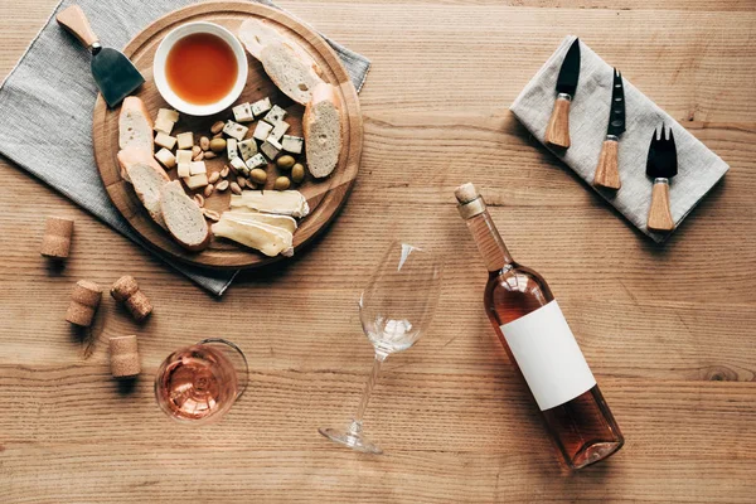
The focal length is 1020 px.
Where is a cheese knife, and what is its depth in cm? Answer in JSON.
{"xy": [612, 137], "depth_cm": 108.6}
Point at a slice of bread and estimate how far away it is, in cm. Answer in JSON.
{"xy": [323, 131], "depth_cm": 106.1}
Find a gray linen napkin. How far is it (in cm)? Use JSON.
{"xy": [630, 140], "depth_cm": 109.4}
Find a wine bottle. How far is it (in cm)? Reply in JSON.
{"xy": [541, 345], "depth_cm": 102.1}
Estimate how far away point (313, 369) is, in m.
1.10
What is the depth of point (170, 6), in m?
1.09
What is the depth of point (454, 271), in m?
1.10
